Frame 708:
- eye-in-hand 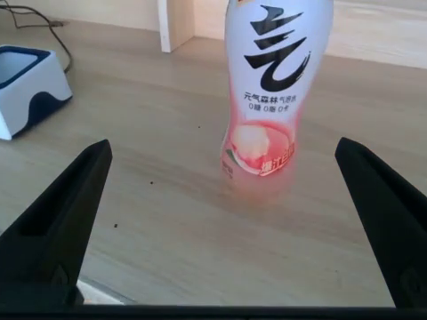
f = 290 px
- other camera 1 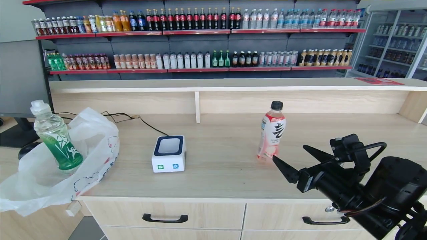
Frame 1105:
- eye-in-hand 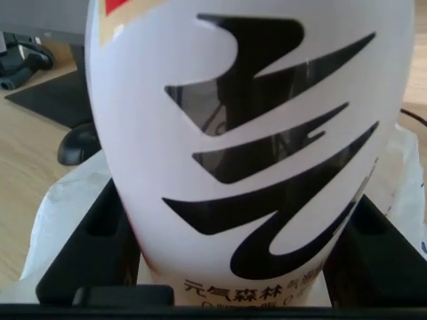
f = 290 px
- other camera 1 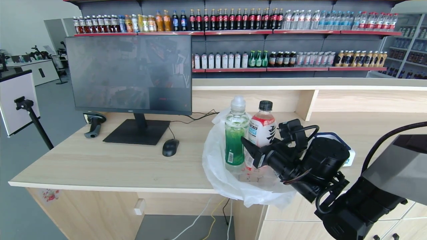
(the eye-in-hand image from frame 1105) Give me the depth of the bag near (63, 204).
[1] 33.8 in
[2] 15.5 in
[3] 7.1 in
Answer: 3
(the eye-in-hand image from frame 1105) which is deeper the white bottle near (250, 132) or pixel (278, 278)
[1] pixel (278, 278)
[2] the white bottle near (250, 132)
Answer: 1
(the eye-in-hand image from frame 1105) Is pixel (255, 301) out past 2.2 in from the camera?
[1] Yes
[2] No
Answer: 1
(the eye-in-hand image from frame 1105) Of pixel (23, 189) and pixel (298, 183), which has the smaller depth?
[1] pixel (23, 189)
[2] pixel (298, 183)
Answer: 2
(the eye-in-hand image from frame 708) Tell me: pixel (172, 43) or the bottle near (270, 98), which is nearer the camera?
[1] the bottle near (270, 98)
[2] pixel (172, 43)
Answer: 1
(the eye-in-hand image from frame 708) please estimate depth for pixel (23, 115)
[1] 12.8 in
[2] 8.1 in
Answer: 1
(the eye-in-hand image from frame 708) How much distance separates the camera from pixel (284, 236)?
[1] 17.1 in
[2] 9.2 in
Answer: 2
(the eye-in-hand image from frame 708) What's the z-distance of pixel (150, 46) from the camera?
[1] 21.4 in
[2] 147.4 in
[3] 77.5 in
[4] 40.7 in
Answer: 1
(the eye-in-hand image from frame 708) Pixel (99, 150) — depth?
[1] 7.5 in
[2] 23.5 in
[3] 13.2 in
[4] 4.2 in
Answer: 4
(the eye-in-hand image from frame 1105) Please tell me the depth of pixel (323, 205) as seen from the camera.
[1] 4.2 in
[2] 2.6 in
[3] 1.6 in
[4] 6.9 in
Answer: 2
